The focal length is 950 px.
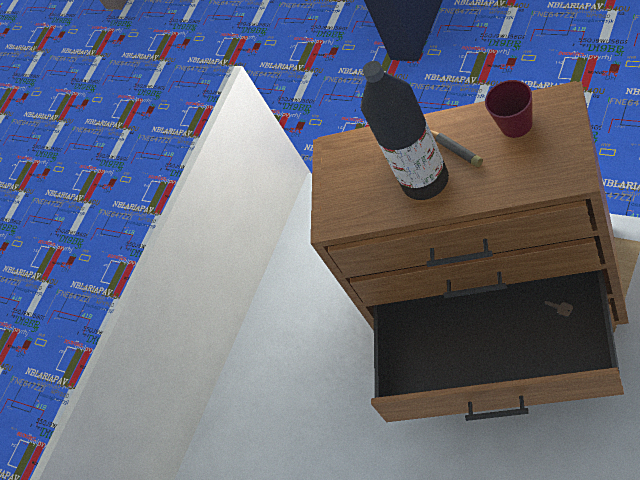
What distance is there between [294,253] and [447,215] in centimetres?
78.1

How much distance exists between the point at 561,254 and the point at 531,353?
0.242 metres

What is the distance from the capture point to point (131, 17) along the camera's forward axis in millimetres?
4264

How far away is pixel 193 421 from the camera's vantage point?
2.205 m

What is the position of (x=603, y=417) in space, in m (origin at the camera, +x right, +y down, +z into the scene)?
(0.565, 0.354, 1.898)

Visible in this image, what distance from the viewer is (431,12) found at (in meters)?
3.551

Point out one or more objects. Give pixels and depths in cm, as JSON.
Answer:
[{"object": "marker", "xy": [457, 149], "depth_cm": 169.6}, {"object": "bottle", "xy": [403, 133], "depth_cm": 153.2}]

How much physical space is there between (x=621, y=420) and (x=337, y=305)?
0.698m

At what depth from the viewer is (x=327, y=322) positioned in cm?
224.0

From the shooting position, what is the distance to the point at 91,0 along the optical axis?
443.7cm

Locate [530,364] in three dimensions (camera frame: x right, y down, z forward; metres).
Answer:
(0.410, 0.242, 1.852)

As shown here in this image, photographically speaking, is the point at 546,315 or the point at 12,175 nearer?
the point at 546,315

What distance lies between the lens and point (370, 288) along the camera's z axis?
184.3 centimetres

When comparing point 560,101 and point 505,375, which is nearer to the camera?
point 560,101

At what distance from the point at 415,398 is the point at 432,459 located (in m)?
0.250

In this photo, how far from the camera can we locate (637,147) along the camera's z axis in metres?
3.004

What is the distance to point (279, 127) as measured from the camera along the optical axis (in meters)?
2.341

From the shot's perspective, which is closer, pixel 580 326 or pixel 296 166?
pixel 580 326
